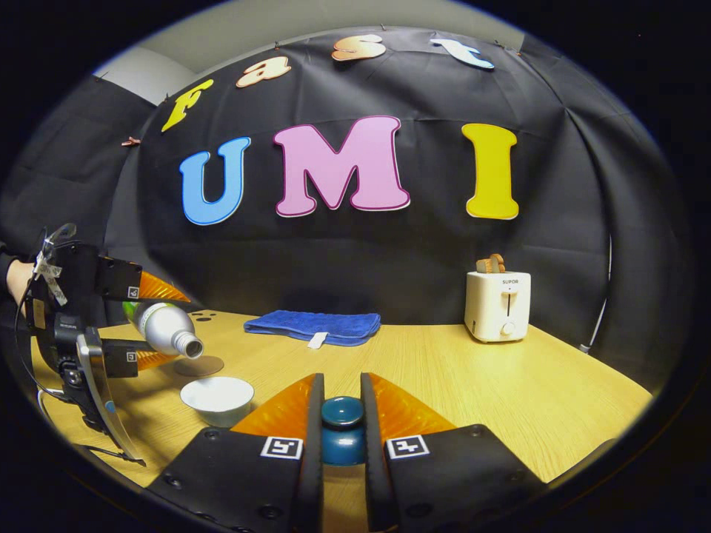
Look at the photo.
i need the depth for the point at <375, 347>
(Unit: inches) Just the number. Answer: 19.2
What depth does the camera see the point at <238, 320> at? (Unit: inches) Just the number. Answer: 27.8
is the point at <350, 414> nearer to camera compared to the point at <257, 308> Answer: Yes.
